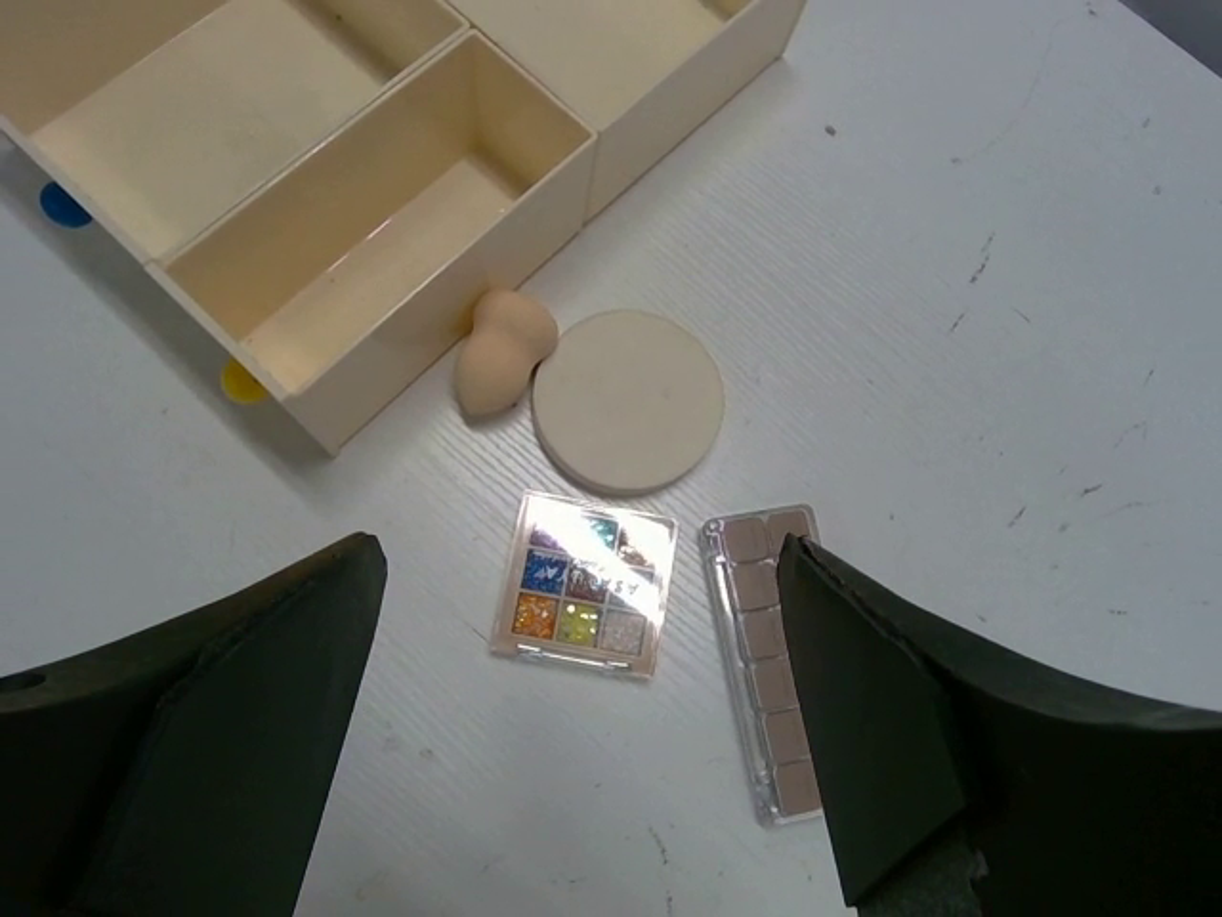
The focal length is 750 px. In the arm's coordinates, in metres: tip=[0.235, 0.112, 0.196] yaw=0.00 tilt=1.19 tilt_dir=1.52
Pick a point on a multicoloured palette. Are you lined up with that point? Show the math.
Multicoloured palette: pixel (587, 583)
Going straight down, the gripper lands at: (547, 632)
Gap right in the picture: about 0.016 m
Gap up in the picture: about 0.022 m
Picture right, in the arm's axes = (cos(yaw), sin(yaw)) = (cos(0.00), sin(0.00)) = (1.000, 0.000)
Picture up, in the arm's axes = (-sin(yaw), cos(yaw)) = (0.000, 1.000)
Move = gap right * picture right + gap up * picture up = 0.016 * (1.000, 0.000) + 0.022 * (0.000, 1.000) = (0.016, 0.022) m
New position = tip + move = (0.235, 0.112) + (0.016, 0.022) = (0.251, 0.134) m
Length of the move = sqrt(0.016^2 + 0.022^2) = 0.027 m
Lined up (within 0.02 m)? 0.027 >= 0.02, so no
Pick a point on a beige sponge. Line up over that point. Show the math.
Beige sponge: pixel (516, 335)
Going straight down, the gripper lands at: (547, 632)
Gap right in the picture: about -0.019 m
Gap up in the picture: about 0.124 m
Picture right, in the arm's axes = (cos(yaw), sin(yaw)) = (cos(0.00), sin(0.00)) = (1.000, 0.000)
Picture up, in the arm's axes = (-sin(yaw), cos(yaw)) = (0.000, 1.000)
Move = gap right * picture right + gap up * picture up = -0.019 * (1.000, 0.000) + 0.124 * (0.000, 1.000) = (-0.019, 0.124) m
New position = tip + move = (0.235, 0.112) + (-0.019, 0.124) = (0.216, 0.236) m
Length of the move = sqrt((-0.019)^2 + 0.124^2) = 0.125 m
Lined up before the move (within 0.02 m)? 0.125 >= 0.02, so no
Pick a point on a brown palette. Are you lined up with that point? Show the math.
Brown palette: pixel (739, 545)
Going straight down, the gripper lands at: (547, 632)
Gap right in the picture: about 0.084 m
Gap up in the picture: about 0.040 m
Picture right, in the arm's axes = (cos(yaw), sin(yaw)) = (cos(0.00), sin(0.00)) = (1.000, 0.000)
Picture up, in the arm's axes = (-sin(yaw), cos(yaw)) = (0.000, 1.000)
Move = gap right * picture right + gap up * picture up = 0.084 * (1.000, 0.000) + 0.040 * (0.000, 1.000) = (0.084, 0.040) m
New position = tip + move = (0.235, 0.112) + (0.084, 0.040) = (0.319, 0.152) m
Length of the move = sqrt(0.084^2 + 0.040^2) = 0.093 m
Lined up (within 0.02 m)? 0.093 >= 0.02, so no
